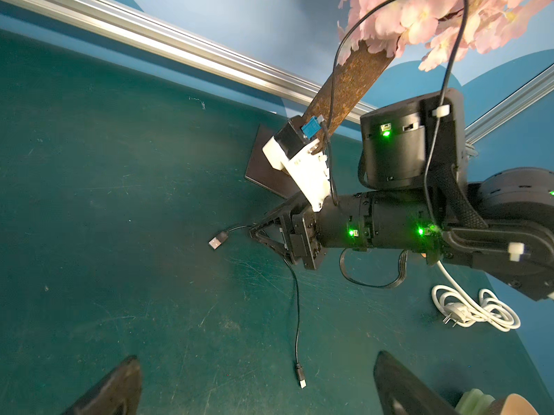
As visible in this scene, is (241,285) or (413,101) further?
(241,285)

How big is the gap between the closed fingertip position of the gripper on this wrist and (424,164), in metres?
0.161

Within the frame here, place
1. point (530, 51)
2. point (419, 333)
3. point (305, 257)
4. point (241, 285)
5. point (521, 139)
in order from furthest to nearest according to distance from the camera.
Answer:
point (521, 139), point (530, 51), point (419, 333), point (241, 285), point (305, 257)

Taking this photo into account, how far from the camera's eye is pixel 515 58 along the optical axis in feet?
1.779

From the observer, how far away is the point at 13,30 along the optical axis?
12.03 inches

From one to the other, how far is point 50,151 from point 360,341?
0.467m

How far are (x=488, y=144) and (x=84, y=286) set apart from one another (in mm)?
891

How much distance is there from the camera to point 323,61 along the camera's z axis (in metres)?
0.458

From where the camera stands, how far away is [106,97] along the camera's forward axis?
32.6 centimetres

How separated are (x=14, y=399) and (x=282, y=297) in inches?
10.51

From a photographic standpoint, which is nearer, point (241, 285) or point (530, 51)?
point (241, 285)

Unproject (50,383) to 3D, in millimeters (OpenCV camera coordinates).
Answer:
(-194, 140, 171)

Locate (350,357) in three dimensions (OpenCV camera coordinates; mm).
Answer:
(101, 195, 318)

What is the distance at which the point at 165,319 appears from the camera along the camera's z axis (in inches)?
9.19

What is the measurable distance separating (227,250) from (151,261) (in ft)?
0.307

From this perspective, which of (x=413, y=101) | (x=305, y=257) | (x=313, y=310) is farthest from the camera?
(x=313, y=310)

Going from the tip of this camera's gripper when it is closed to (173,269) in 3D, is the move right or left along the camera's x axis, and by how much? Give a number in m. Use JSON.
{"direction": "left", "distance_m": 0.114}

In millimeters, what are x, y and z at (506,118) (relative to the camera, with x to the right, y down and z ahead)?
(554, -201, 635)

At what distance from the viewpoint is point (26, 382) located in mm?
165

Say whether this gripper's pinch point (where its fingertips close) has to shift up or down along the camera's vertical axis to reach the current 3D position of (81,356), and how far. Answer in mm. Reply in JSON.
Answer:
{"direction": "down", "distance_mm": 70}

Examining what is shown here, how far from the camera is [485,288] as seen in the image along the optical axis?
1.863 ft

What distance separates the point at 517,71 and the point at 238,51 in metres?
0.600

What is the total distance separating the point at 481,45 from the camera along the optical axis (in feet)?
0.913

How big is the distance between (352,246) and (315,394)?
0.185 metres

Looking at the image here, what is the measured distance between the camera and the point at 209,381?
0.744 ft

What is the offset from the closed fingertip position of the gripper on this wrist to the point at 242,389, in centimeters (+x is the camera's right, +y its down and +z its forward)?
(-3.0, 12.8, 14.7)
